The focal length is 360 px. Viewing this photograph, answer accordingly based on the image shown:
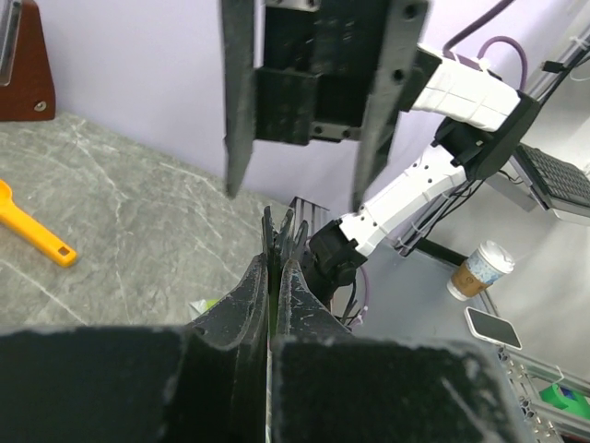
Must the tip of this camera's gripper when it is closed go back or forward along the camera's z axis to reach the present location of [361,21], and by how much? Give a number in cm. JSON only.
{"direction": "forward", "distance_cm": 5.9}

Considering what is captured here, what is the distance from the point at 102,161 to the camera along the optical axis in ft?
2.211

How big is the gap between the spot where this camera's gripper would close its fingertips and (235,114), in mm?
95

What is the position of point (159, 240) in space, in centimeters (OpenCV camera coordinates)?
(-22.2, 2.7, 59.4)

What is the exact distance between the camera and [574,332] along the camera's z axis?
1.126 metres

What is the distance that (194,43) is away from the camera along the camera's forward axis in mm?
683

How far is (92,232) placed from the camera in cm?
54.8

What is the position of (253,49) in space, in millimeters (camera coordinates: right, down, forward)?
(-23, -99, 203)

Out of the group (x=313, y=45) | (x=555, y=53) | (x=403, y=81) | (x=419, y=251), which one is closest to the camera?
(x=403, y=81)

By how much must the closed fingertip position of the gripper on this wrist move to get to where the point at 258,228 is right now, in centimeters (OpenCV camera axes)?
(-6.6, -0.8, 58.5)

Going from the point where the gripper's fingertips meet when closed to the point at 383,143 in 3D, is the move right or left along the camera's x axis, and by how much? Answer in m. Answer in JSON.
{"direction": "right", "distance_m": 0.056}

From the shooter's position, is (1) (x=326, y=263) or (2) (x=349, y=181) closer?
(1) (x=326, y=263)

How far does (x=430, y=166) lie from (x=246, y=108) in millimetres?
383

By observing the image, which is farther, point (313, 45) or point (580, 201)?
point (580, 201)

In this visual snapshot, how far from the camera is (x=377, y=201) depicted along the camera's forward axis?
542 millimetres

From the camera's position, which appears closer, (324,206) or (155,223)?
(155,223)

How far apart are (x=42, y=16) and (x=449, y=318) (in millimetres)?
1019

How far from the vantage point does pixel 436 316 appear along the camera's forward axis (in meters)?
0.784

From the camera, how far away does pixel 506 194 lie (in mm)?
786

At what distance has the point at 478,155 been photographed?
0.486m

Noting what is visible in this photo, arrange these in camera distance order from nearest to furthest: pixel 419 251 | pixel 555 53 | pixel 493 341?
pixel 555 53
pixel 493 341
pixel 419 251

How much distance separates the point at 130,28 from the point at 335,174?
0.507 m

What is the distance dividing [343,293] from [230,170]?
0.549 meters

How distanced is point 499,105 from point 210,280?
1.549 feet

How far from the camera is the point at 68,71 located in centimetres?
72.4

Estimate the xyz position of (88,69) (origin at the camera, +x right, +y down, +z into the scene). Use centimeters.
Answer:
(-41.3, -31.1, 72.0)

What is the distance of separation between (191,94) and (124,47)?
5.77 inches
